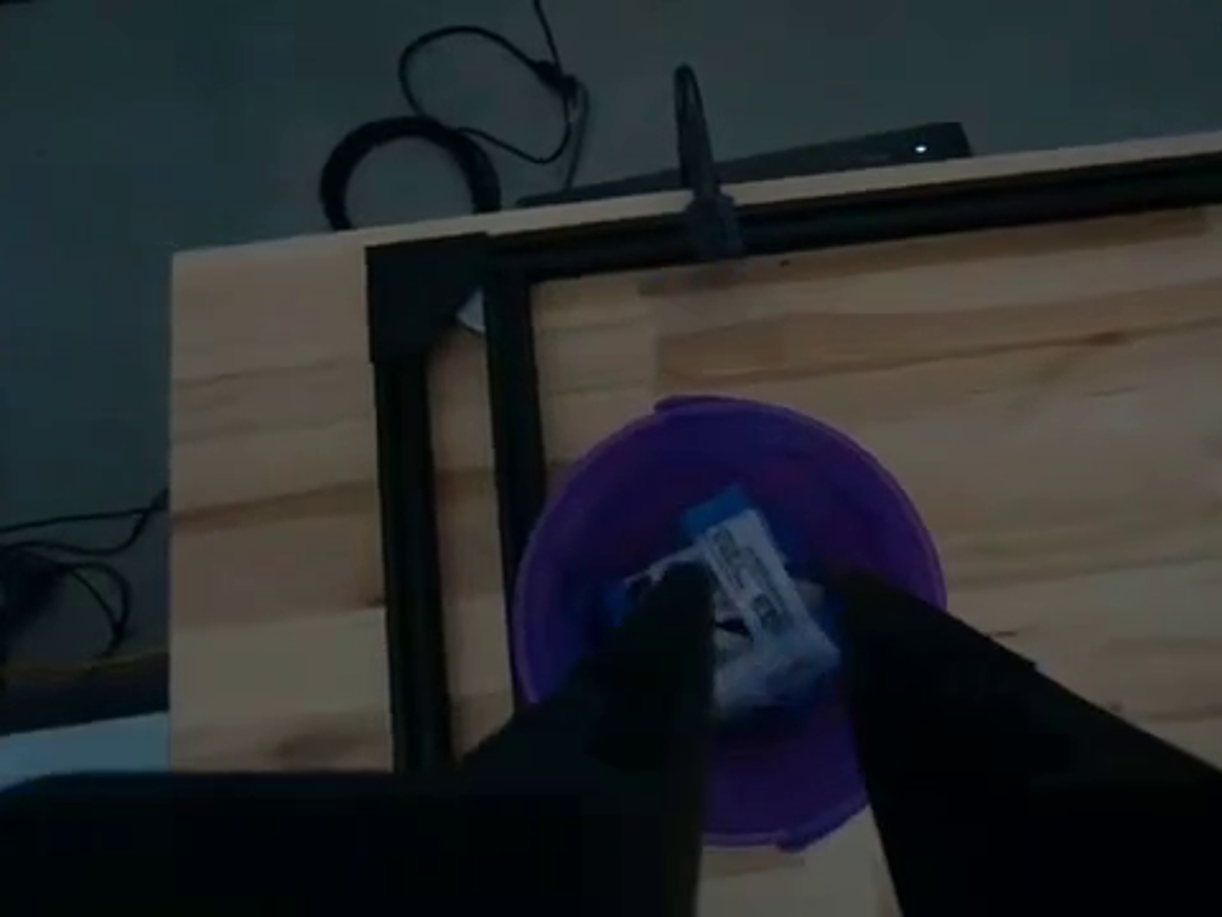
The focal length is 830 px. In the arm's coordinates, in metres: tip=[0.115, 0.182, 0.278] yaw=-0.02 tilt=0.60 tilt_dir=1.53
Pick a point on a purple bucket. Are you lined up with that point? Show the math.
Purple bucket: pixel (711, 444)
Going straight down, the gripper lands at: (722, 656)
Gap right in the image ~ -0.008 m
Gap up in the image ~ 0.076 m
Image right, in the arm's axes = (cos(yaw), sin(yaw)) = (cos(-0.02), sin(-0.02)) = (1.000, -0.020)
Image up, in the arm's axes = (-sin(yaw), cos(yaw)) = (0.020, 1.000)
Move = gap right * image right + gap up * image up = -0.008 * (1.000, -0.020) + 0.076 * (0.020, 1.000) = (-0.006, 0.076) m
Target = tip + move = (0.115, 0.182) + (-0.006, 0.076) = (0.109, 0.258) m
Length of the move = sqrt((-0.006)**2 + 0.076**2) = 0.076 m
Lined up (within 0.02 m)? 0.076 >= 0.02, so no
